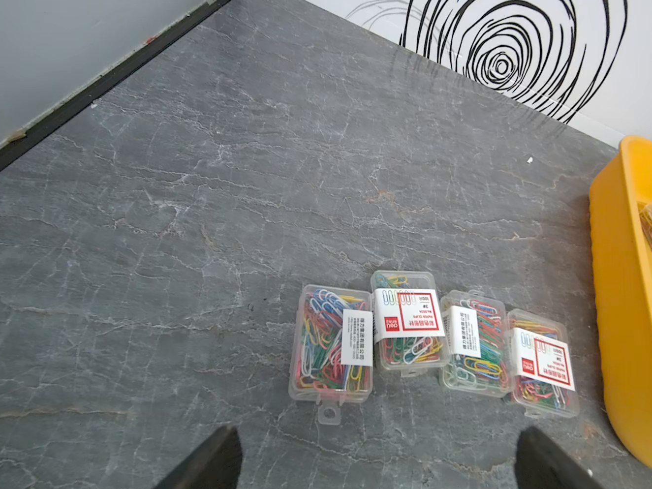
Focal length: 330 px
**Question:** What's the range from the camera to the point at (170,16)?
**Answer:** It's 0.477 m away.

**Question:** How much distance separates the camera from the box wall located at (636,320)?
**Answer:** The depth is 0.219 m.

**Question:** Does the camera see the point at (587,183) from a shorter distance than the point at (278,353)?
**Answer:** no

**Question:** Say which is more distant from the camera: the point at (444,167) or the point at (626,56).
**Answer:** The farther one is the point at (626,56).

**Question:** Depth estimate for the point at (457,13), please.
**Answer:** The point at (457,13) sits about 0.467 m away.

**Question:** does the camera sit more than 0.84 m from the point at (502,143)
**Answer:** no

**Question:** How long would a straight line from the box wall located at (636,320) to the point at (587,183) be?
**Answer:** Estimated: 0.252 m.

